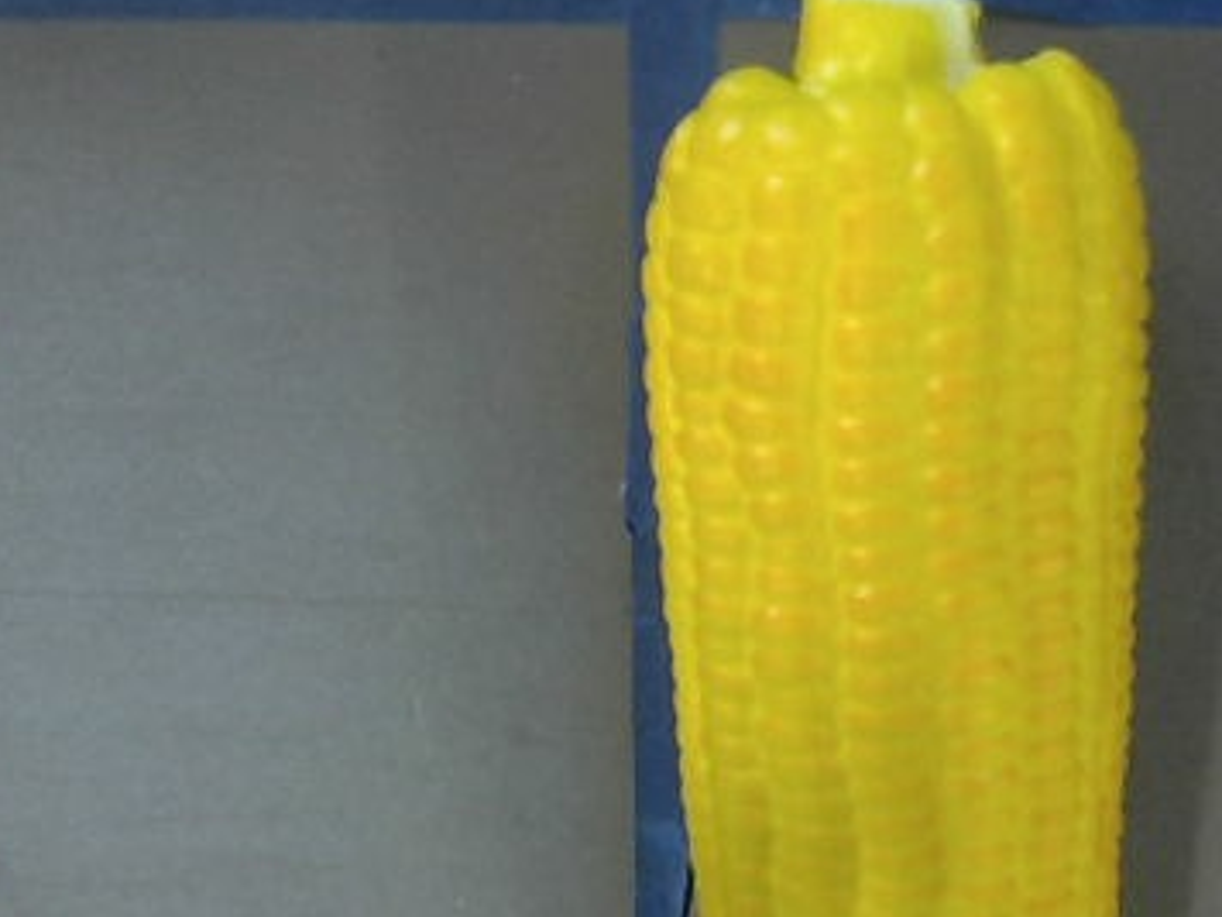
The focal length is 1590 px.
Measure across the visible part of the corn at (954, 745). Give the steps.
Real size: about 4.7 cm
Edges: (681, 745), (1127, 745)
Size in pixels = 1127 - 681 = 446 px
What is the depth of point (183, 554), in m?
0.197
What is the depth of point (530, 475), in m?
0.193
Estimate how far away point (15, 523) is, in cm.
19.5
